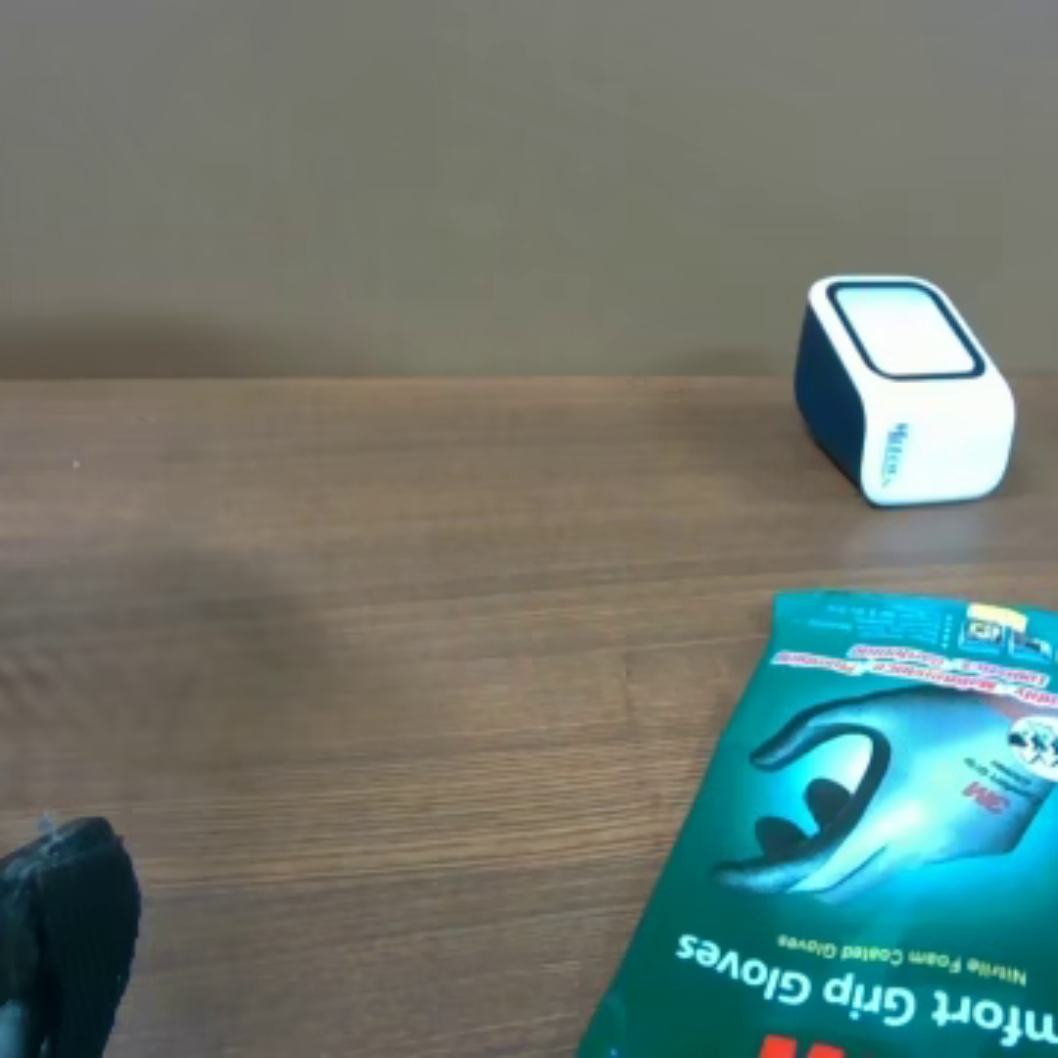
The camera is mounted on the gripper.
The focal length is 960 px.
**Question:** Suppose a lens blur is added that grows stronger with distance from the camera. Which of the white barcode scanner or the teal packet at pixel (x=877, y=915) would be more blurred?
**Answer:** the white barcode scanner

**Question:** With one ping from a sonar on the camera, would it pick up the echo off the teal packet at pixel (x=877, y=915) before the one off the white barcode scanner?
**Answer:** yes

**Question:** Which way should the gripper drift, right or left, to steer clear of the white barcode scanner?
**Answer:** left

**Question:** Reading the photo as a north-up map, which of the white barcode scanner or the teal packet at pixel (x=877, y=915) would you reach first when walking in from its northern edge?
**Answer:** the white barcode scanner

